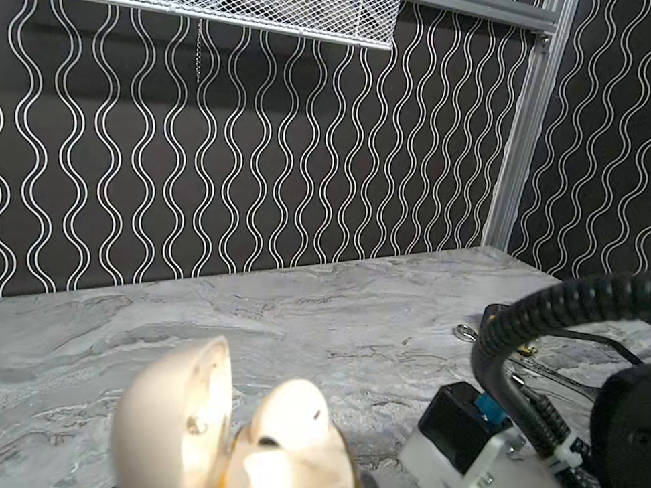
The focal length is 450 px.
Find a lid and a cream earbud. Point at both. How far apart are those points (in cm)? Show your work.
Lid: at (169, 428), depth ≈ 6.4 cm
Cream earbud: at (299, 409), depth ≈ 7.6 cm
Gap in the image plane ≈ 1.9 cm
Depth gap = 7.6 − 6.4 = 1.2 cm
Total distance = √(gap in the image plane² + depth gap²) = √(1.9² + 1.2²) = 2.2 cm
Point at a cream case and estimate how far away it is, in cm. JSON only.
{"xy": [281, 481], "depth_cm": 6.6}
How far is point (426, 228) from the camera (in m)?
0.885
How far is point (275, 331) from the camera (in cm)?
53.6
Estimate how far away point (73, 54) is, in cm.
51.3
